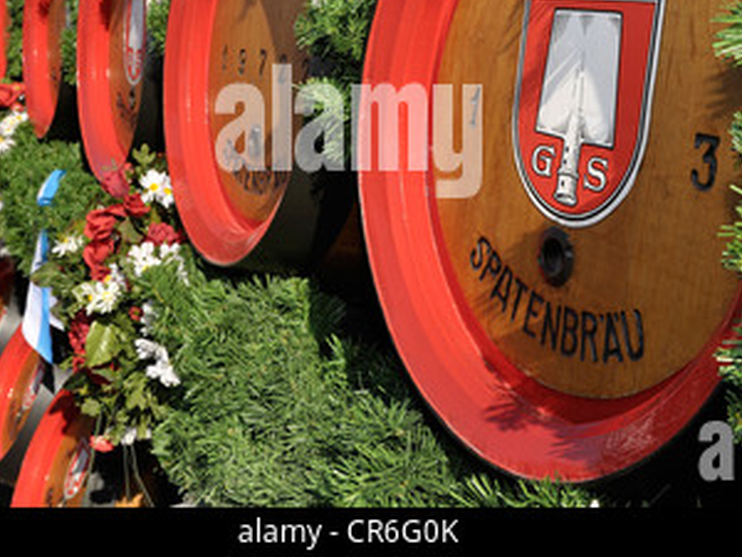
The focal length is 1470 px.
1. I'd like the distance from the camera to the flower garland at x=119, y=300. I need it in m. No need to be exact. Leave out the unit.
2.5
